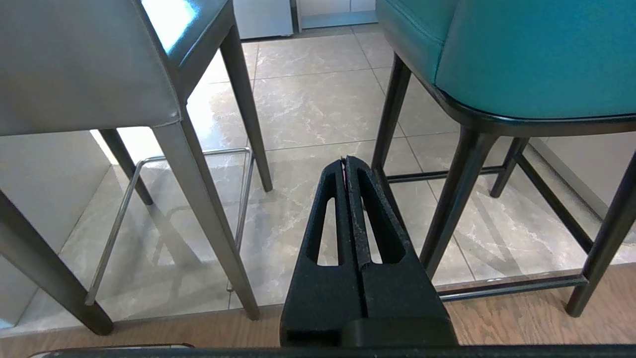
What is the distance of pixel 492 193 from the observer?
3.101 ft

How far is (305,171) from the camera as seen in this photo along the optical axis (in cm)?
108.0

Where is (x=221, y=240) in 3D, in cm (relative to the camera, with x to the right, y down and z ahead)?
(-16.4, 10.2, 53.6)

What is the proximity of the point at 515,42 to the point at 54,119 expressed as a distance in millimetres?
490

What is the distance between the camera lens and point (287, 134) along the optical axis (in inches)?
48.75

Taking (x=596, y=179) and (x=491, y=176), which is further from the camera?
(x=491, y=176)

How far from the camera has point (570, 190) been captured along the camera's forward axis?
3.100 ft

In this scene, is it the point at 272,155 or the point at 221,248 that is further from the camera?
the point at 272,155

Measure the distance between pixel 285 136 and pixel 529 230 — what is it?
0.847 meters

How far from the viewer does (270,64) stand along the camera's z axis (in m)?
1.690

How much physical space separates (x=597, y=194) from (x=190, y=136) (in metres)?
0.962

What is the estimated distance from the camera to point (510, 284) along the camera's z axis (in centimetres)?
61.8

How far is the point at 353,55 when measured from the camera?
5.659 ft

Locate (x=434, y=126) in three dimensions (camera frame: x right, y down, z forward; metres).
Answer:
(0.444, -0.205, 1.226)

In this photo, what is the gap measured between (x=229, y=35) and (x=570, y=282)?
33.26 inches

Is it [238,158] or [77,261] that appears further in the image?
[238,158]

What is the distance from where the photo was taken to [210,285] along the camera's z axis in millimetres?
796

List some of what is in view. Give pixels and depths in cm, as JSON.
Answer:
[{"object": "teal stool", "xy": [526, 55], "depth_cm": 27.0}, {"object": "grey stool", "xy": [84, 65], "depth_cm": 33.2}]
